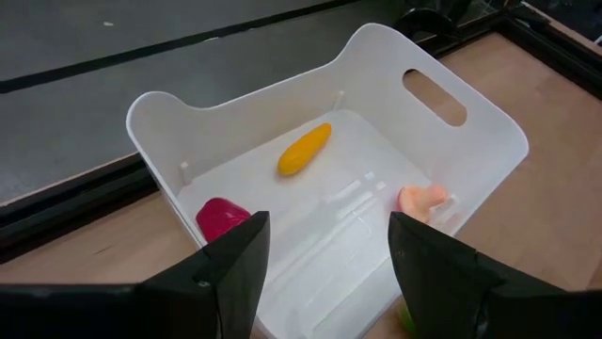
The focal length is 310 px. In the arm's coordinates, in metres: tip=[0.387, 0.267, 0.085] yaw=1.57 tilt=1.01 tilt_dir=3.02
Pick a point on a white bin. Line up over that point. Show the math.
White bin: at (489, 141)
Going straight down, the gripper lands at: (290, 296)
Offset right in the image: about 0.122 m
Offset up in the image: about 0.088 m
Image right, in the arm's axes = (cos(yaw), sin(yaw)) = (cos(1.57), sin(1.57)) = (0.001, 1.000)
Image up, in the arm's axes = (-sin(yaw), cos(yaw)) = (-1.000, 0.001)
Move = offset right * image right + offset up * image up = 0.122 * (0.001, 1.000) + 0.088 * (-1.000, 0.001) = (-0.088, 0.122) m
Target = tip + move = (0.387, 0.267) + (-0.088, 0.122) = (0.299, 0.389) m
Length of the move = sqrt((-0.088)^2 + 0.122^2) = 0.150 m
Lined up before the move (within 0.02 m)? 0.150 >= 0.02, so no
